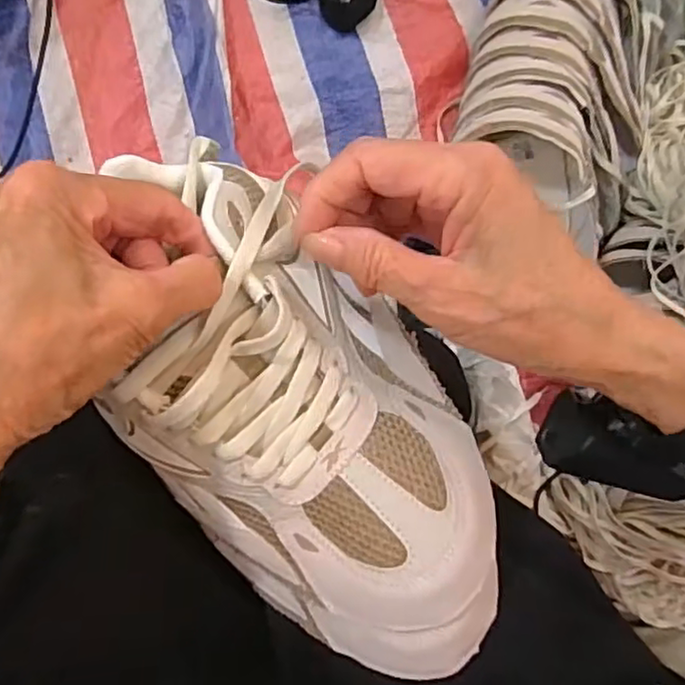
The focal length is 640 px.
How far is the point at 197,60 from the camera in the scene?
0.71 metres

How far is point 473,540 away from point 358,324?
10.8 cm

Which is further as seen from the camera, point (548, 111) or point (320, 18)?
point (320, 18)

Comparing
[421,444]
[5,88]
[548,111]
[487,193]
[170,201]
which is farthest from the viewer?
[5,88]

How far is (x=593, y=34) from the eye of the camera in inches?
24.14

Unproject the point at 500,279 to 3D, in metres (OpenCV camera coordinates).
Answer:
(0.056, -0.023, 0.223)

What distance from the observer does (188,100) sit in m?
0.72

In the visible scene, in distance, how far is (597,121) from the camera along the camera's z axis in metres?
0.63

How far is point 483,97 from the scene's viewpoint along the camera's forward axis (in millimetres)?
653

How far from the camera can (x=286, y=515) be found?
0.29 m

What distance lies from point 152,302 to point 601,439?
0.20 meters

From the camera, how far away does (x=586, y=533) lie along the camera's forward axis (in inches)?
27.65

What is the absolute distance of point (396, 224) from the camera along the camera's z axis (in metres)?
0.28

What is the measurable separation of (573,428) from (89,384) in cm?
20.4

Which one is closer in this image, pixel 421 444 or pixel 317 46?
pixel 421 444

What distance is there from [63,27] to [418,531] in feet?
2.38

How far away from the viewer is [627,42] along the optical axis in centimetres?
66.6

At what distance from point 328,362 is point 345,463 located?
0.04 meters

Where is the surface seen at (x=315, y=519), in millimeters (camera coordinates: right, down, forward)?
(-11, 75, 290)

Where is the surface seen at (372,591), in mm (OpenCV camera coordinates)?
(13, 104, 286)

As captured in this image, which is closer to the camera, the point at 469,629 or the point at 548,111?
the point at 469,629

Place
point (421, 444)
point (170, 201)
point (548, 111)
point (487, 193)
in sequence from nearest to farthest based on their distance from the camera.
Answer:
point (487, 193), point (170, 201), point (421, 444), point (548, 111)
